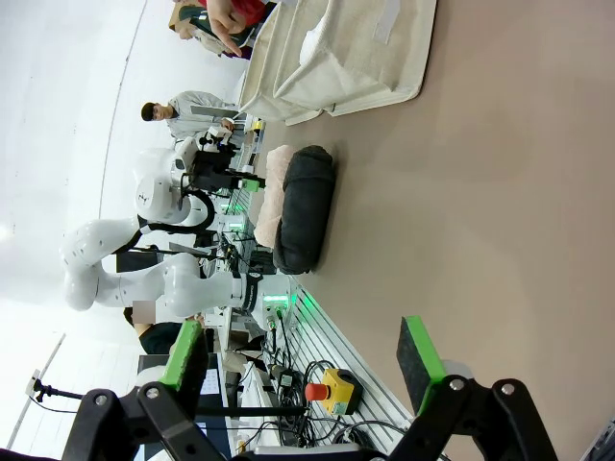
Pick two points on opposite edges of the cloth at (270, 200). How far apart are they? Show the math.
True span ≈ 21.4 cm
Edges: (260, 244), (283, 145)
Apparent span = sqrt((283 - 260)^2 + (244 - 145)^2) = 102 px
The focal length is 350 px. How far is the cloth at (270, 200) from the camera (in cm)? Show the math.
Distance = focal length * true span / apparent span = 350 * 21.4 / 102 = 73.4 cm
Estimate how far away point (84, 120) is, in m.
3.970
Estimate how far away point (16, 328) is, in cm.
327.0
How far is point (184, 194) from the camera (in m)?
0.754
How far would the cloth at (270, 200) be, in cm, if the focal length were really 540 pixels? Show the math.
Distance = focal length * true span / apparent span = 540 * 21.4 / 102 = 113.3 cm
